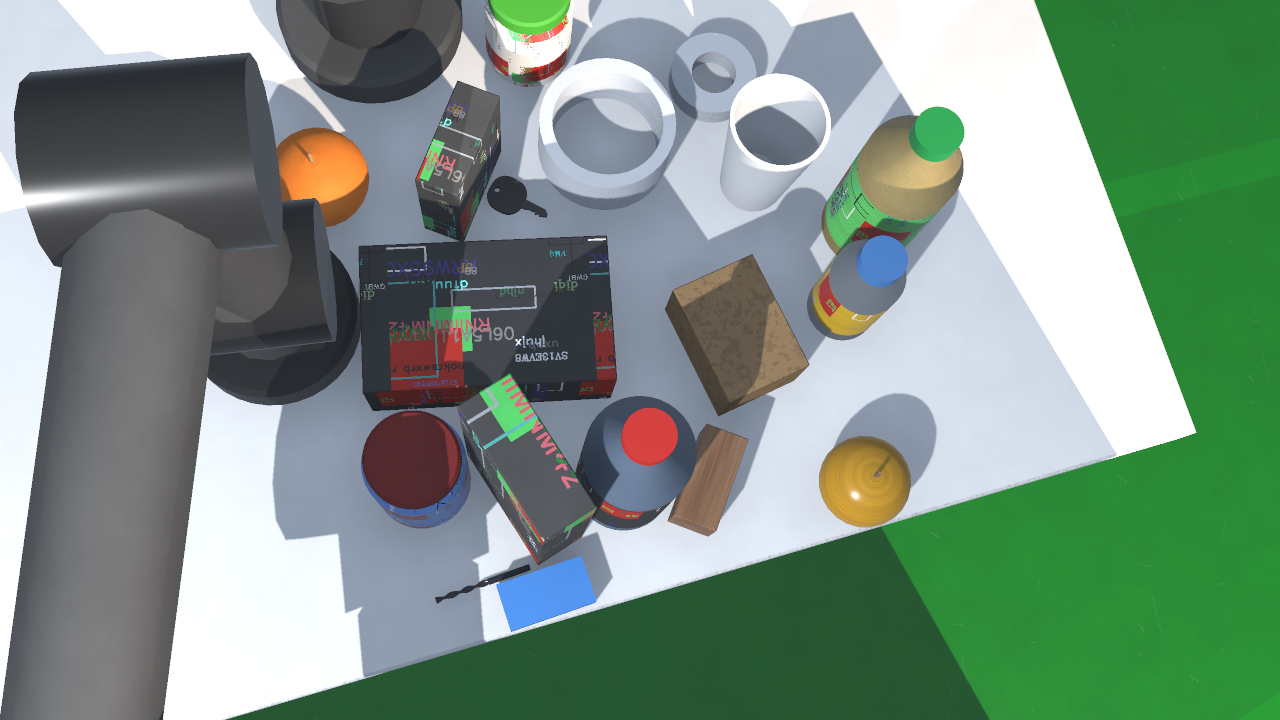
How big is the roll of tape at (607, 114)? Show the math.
Real size: about 10.3 cm
Edge pixels: (607, 58), (607, 209)
Size in pixels = 209 - 58 = 151 px
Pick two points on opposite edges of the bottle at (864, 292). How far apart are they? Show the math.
Real size: about 4.6 cm
Edge pixels: (833, 261), (884, 312)
Size in pixels = sqrt((884 - 833)^2 + (312 - 261)^2) = 72 px
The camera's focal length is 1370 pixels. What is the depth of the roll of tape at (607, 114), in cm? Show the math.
Depth = focal length * real size / size in pixels = 1370 * 10.3 / 151 = 93.5 cm
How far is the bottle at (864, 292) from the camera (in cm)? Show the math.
Depth = focal length * real size / size in pixels = 1370 * 4.6 / 72 = 87.5 cm
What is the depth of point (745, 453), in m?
0.937
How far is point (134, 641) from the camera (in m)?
0.582
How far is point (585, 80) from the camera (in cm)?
94.7
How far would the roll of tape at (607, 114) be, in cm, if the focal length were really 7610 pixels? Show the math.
Depth = focal length * real size / size in pixels = 7610 * 10.3 / 151 = 519.1 cm
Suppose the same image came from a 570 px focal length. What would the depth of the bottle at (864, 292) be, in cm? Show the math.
Depth = focal length * real size / size in pixels = 570 * 4.6 / 72 = 36.4 cm
